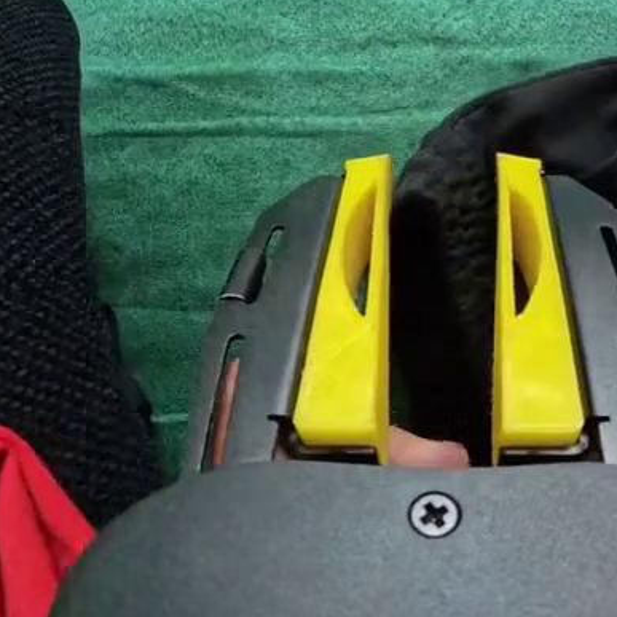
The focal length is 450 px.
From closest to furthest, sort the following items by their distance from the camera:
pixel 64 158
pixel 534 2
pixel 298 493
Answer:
pixel 298 493 → pixel 64 158 → pixel 534 2

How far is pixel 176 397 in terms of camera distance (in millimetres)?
231

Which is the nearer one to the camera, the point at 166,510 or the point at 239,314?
the point at 166,510

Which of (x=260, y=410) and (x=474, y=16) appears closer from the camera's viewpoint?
(x=260, y=410)

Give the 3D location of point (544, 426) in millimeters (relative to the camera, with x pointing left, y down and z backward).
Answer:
(-35, 20, -64)

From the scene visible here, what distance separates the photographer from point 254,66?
21.9 cm

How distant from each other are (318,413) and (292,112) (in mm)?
183

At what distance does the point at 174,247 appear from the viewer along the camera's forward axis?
228 millimetres

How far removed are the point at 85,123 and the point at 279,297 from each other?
21.2 cm

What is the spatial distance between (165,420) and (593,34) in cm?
32.8

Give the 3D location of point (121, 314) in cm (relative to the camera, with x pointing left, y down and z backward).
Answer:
(9.7, 0.7, -23.4)

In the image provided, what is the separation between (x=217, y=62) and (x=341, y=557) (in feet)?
0.783

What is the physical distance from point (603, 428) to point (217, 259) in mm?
192

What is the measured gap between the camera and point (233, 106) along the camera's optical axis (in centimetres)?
22.1

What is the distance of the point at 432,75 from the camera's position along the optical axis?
208mm

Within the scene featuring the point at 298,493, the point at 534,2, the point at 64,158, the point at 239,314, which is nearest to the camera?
the point at 298,493

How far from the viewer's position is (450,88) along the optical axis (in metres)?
0.207

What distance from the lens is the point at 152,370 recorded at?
9.14 inches

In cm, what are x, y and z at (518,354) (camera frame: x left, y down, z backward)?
(-3.5, 0.9, -7.2)

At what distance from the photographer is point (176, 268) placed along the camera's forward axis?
0.228m

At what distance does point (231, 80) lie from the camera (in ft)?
0.725

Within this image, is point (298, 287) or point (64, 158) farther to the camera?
point (64, 158)

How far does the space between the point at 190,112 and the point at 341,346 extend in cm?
19.2
